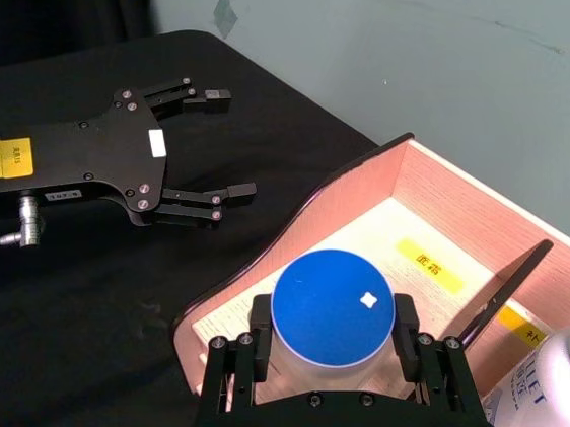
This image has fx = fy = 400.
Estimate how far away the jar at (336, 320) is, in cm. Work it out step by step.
Physical span ≈ 4.7 cm
Opposite edges: (271, 319), (393, 321)
Span in pixels = √((393 - 271)² + (321 - 319)²) = 122 px
Depth = focal length · physical span / span in pixels = 400 · 4.7 / 122 = 15.4 cm
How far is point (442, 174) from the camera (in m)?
0.262
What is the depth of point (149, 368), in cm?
27.7
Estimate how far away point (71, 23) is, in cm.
78.2
